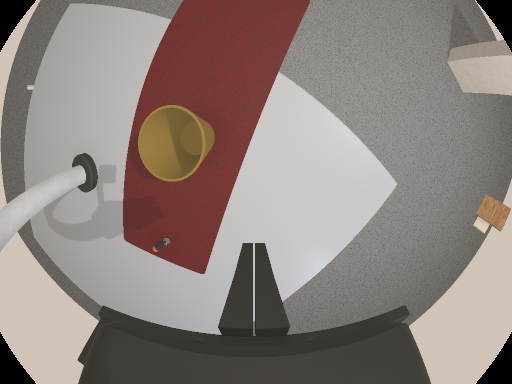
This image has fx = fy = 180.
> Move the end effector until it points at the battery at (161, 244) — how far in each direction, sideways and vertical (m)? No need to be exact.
left 0.19, down 0.17
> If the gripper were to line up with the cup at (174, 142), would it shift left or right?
left
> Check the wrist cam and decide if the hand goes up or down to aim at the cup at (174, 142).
up
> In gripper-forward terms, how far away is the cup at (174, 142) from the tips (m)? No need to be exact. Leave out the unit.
0.19
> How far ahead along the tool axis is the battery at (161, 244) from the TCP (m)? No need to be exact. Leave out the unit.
0.17
